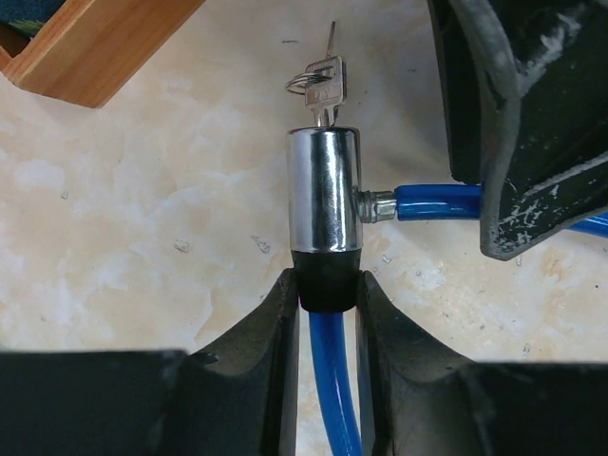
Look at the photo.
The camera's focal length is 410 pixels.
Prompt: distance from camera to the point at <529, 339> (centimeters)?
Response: 18.0 centimeters.

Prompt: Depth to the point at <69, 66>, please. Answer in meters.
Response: 0.158 meters.

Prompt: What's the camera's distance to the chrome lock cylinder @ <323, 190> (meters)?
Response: 0.125 meters.

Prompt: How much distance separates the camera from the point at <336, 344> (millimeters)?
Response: 140 millimeters.

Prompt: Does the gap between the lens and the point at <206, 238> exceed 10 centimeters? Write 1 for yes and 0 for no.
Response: 1

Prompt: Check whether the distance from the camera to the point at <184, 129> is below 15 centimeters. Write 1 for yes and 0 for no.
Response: 0

